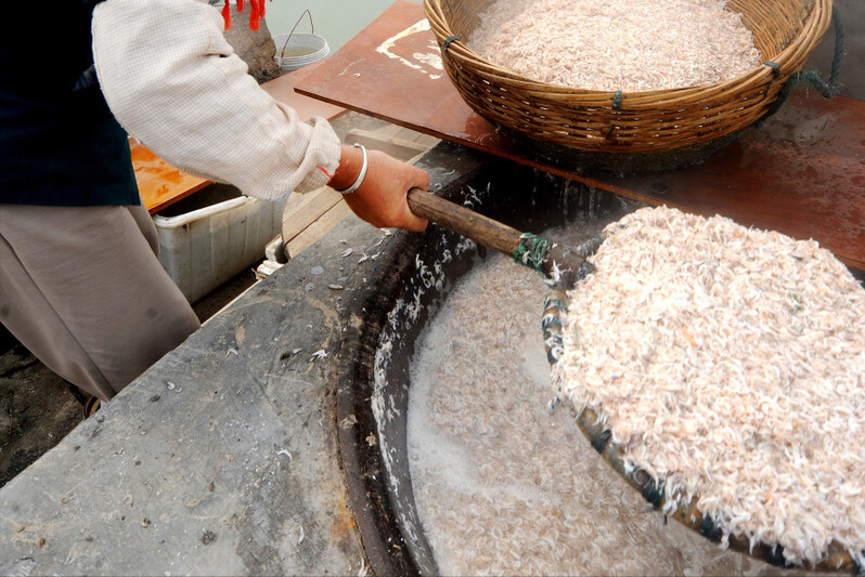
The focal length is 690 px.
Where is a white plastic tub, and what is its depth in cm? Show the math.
Location: (215, 237)
Edge pixels: (163, 264), (284, 200)
Size in the image = sqrt((284 - 163)^2 + (264 - 200)^2) = 137 px
Actual size: about 44.0 cm
Distance = focal length * actual size / size in the image = 690 * 44.0 / 137 = 221.6 cm
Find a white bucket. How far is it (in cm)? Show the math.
Location: (299, 50)
Edge pixels: (276, 53), (330, 47)
Size in the image = sqrt((330 - 276)^2 + (53 - 47)^2) = 54 px
Actual size: about 26.4 cm
Distance = focal length * actual size / size in the image = 690 * 26.4 / 54 = 337.3 cm
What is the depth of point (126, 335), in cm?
139.9
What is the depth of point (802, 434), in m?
0.87
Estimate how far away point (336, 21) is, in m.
4.51
